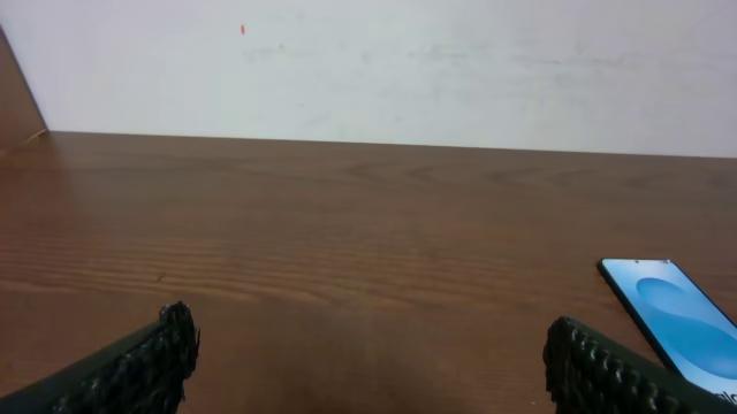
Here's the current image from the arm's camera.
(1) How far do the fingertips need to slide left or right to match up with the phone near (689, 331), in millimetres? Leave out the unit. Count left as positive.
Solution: -254
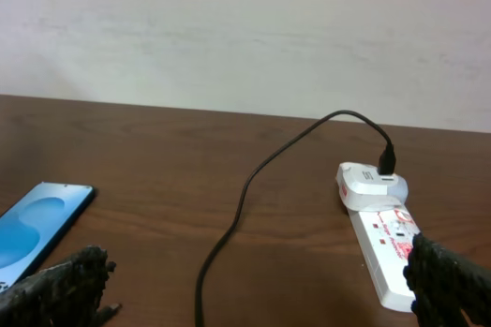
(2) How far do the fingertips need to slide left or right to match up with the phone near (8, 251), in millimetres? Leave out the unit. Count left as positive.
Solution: +222
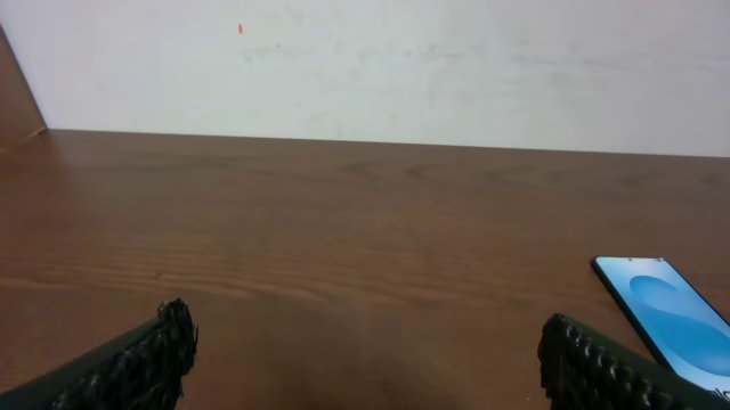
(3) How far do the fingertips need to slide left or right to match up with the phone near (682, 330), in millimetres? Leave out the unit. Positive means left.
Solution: -254
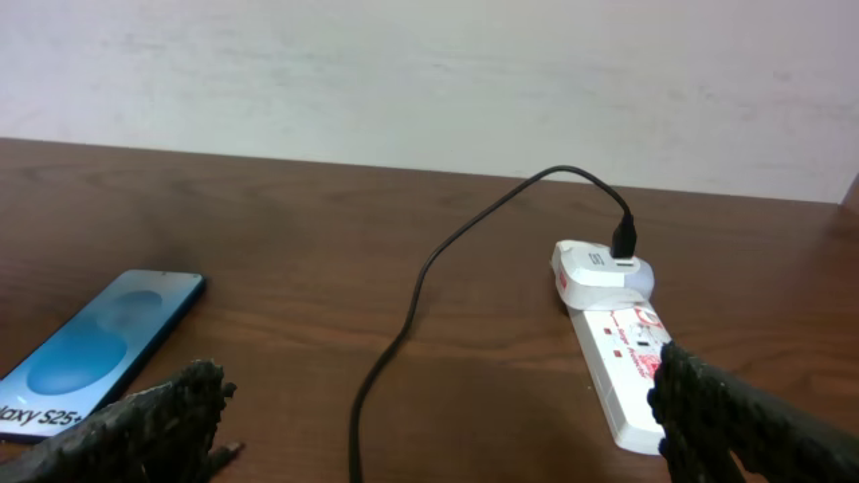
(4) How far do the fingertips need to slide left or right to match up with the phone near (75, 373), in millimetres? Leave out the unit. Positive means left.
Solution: +223
